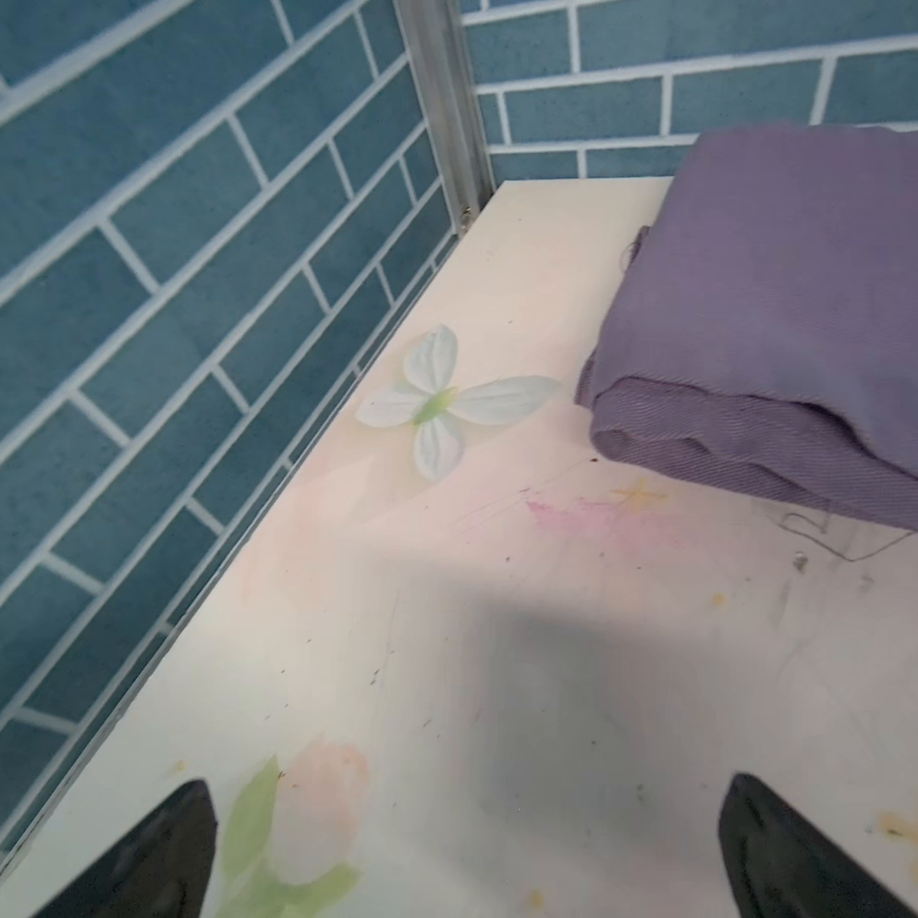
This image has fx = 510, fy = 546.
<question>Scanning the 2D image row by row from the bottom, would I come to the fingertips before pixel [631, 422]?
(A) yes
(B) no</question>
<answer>(A)</answer>
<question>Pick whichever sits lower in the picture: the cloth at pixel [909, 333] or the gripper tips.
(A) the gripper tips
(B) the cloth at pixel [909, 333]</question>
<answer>(A)</answer>
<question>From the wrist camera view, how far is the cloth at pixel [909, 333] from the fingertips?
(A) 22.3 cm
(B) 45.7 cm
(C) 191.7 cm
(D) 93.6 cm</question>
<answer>(A)</answer>
